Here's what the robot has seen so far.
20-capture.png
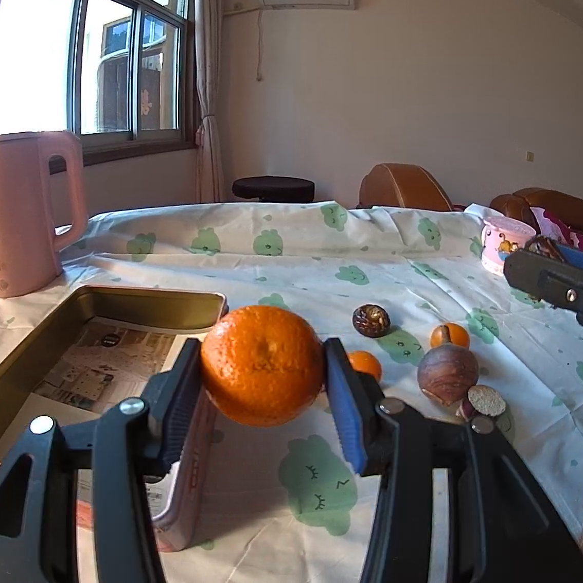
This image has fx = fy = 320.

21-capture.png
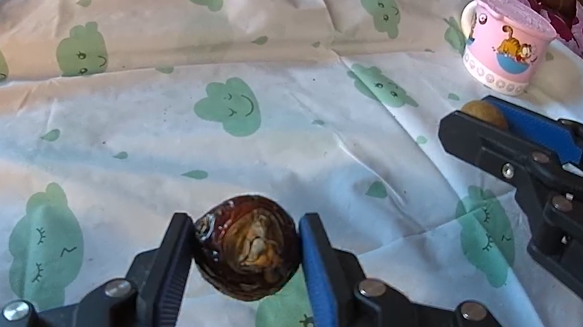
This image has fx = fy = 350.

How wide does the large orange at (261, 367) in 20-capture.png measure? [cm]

I'd estimate 4.2 cm.

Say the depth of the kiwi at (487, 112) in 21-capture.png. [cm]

About 12.1 cm.

